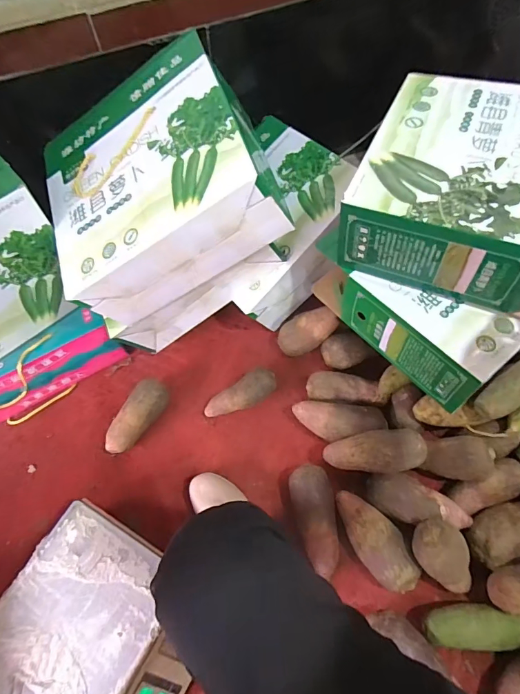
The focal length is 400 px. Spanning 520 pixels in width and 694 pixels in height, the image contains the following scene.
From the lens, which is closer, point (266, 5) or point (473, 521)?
point (473, 521)

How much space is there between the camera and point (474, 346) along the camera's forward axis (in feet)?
1.958

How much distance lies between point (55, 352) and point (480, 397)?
77.7 centimetres

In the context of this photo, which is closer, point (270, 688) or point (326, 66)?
point (270, 688)

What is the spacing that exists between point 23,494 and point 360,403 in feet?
2.220

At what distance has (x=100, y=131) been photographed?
704 millimetres

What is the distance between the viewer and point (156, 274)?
25.22 inches

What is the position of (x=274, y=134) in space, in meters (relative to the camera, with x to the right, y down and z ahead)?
(0.033, -0.480, 0.914)

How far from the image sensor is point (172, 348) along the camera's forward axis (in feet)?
3.046

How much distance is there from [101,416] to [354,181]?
668 mm

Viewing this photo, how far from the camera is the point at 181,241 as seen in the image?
591 millimetres

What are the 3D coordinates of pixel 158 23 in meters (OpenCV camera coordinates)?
(-0.179, -0.571, 0.714)

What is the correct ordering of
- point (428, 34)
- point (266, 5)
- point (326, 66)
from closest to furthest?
point (266, 5)
point (428, 34)
point (326, 66)

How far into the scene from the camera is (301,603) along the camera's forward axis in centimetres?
33.3

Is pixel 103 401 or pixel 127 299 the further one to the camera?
pixel 103 401

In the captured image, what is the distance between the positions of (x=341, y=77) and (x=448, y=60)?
257 millimetres

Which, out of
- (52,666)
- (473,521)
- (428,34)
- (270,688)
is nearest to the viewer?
(270,688)

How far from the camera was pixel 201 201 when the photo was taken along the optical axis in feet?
1.827

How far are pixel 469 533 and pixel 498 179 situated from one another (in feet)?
1.812

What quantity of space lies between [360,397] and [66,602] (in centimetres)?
59.5

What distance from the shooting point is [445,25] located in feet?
3.030

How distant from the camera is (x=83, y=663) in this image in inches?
22.57

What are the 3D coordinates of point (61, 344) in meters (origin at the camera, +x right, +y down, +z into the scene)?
(-0.382, -0.005, 0.780)
